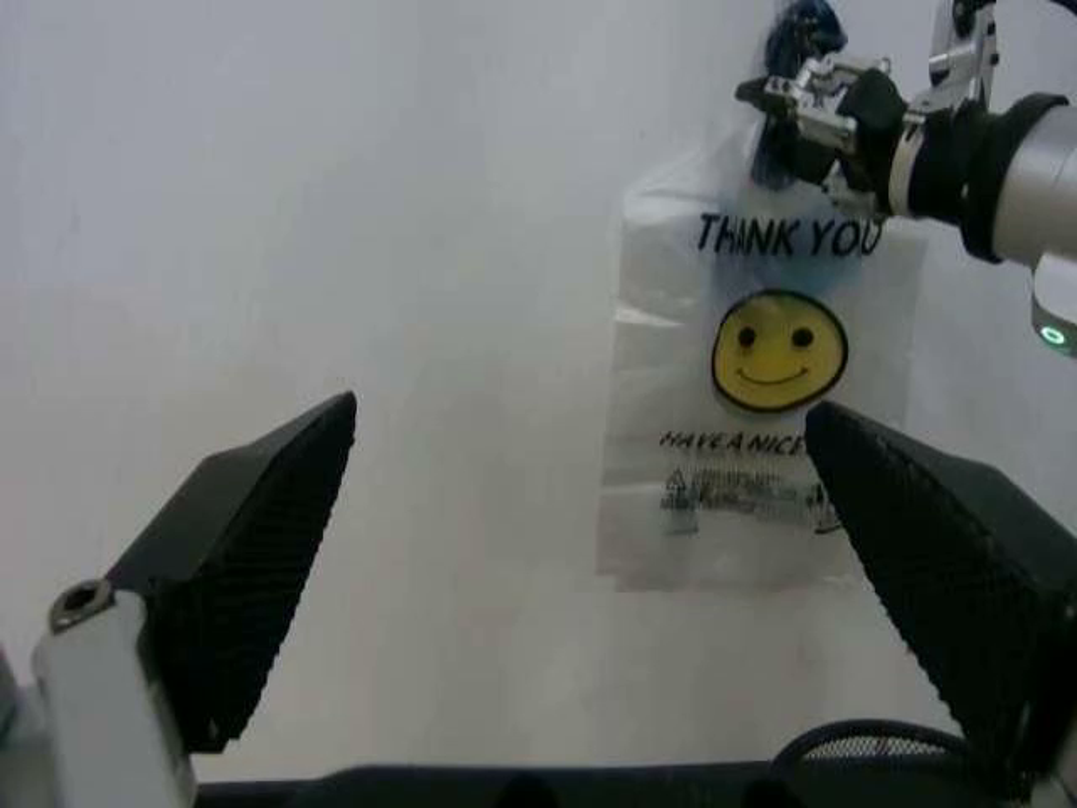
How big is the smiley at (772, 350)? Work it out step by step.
Real size ≈ 12.6 cm
Opposite edges: (714, 350), (847, 350)
Size in the image = 847 - 714 = 133 px
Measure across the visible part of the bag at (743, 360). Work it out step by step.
Real size ≈ 28.5 cm
Opposite edges: (614, 350), (907, 373)
Size in the image = √((907 - 614)² + (373 - 350)²) = 294 px
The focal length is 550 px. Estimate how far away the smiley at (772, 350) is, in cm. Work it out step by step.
Depth = focal length × real size / size in the image = 550 × 12.6 / 133 = 52.1 cm
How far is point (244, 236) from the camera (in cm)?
47.1
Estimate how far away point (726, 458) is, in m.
0.51
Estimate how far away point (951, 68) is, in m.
0.33
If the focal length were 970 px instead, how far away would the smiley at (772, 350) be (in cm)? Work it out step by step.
Depth = focal length × real size / size in the image = 970 × 12.6 / 133 = 91.9 cm
